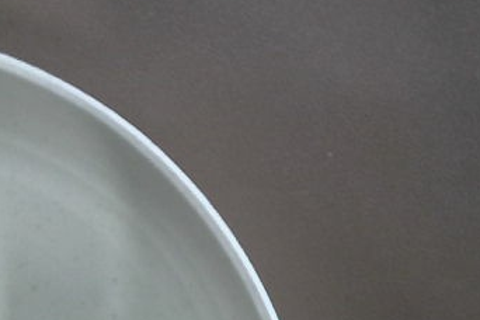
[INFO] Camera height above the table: 0.16 m
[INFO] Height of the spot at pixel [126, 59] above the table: 0.00 m
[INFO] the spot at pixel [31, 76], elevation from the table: 0.02 m
